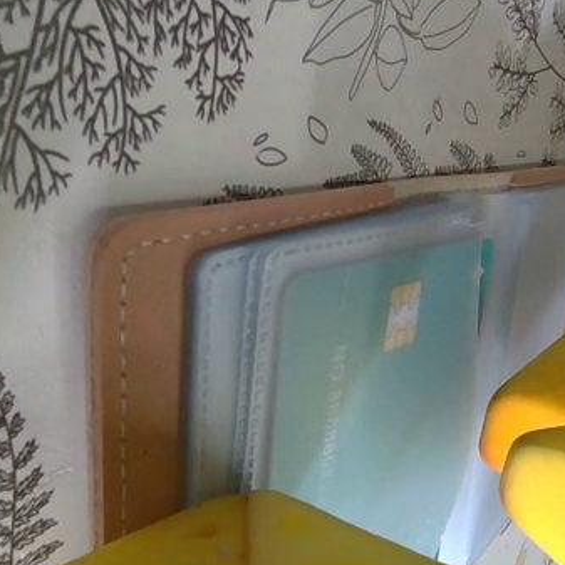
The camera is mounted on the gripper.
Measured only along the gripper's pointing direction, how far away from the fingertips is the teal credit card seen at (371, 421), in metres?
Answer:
It's 0.021 m.
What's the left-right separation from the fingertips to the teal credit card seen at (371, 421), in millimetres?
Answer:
Close to 21 mm right.
